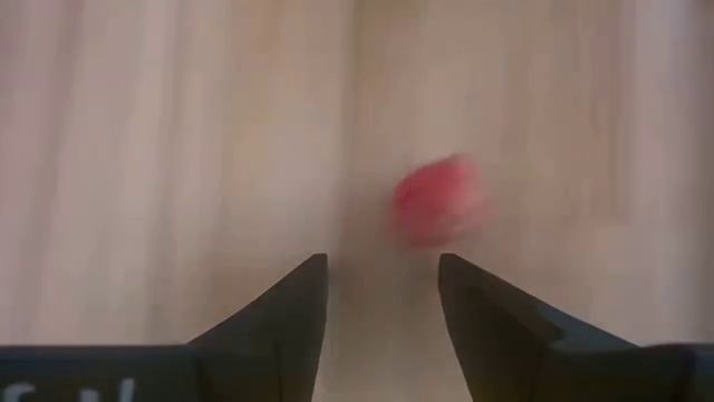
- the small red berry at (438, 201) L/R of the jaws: Right.
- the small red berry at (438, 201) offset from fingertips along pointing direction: 1.7 cm.
